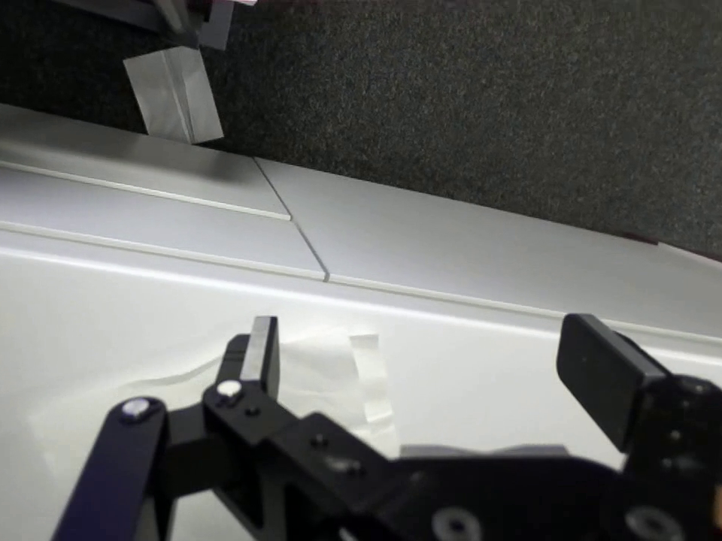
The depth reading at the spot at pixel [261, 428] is 3.9 inches.
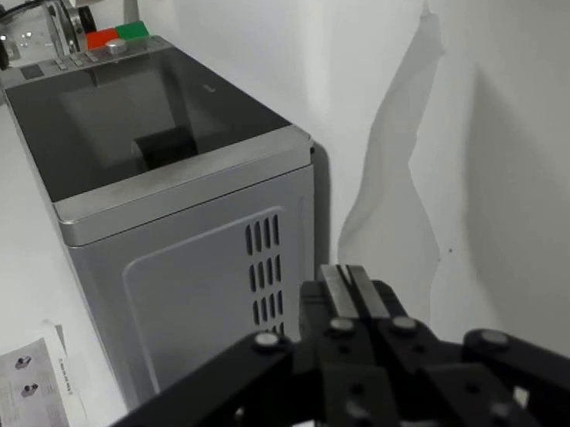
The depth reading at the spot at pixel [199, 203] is 18.3 inches.
